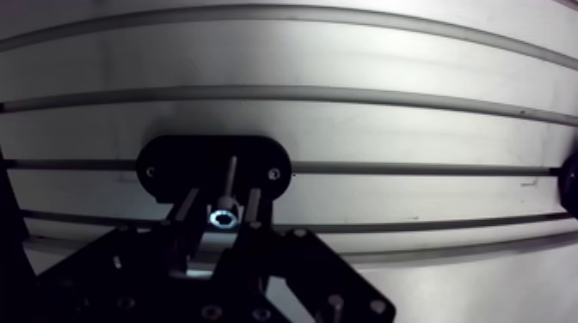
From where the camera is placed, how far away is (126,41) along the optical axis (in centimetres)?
17.9

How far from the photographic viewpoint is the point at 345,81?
19.5 centimetres

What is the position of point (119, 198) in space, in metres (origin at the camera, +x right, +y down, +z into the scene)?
(-0.125, 0.021, 0.226)

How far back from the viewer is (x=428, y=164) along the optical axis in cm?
22.6

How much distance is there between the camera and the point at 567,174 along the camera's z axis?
220mm

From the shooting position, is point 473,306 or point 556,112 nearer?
point 556,112

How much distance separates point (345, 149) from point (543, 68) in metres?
0.175

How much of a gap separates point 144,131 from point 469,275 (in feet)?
0.976

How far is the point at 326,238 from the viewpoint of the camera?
0.246 metres

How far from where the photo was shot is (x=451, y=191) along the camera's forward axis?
9.12 inches

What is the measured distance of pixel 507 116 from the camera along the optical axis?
0.680 ft

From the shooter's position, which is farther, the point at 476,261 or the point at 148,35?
the point at 476,261

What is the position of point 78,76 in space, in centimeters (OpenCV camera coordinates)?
(-14.1, -6.4, 18.6)

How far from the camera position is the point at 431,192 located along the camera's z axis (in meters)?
0.232

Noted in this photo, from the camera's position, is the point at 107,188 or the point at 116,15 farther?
the point at 107,188

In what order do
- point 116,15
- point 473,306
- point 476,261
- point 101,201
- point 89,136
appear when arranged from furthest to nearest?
point 473,306 → point 476,261 → point 101,201 → point 89,136 → point 116,15

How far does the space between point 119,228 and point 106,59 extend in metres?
0.121

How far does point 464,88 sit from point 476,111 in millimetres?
23

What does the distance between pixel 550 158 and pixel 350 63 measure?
0.670 feet

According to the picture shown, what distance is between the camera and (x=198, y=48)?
18.4 centimetres

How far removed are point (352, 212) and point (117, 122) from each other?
17.7 cm

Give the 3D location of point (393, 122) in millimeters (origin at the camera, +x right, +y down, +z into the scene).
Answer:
(71, -32, 208)

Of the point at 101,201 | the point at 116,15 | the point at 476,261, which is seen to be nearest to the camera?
the point at 116,15
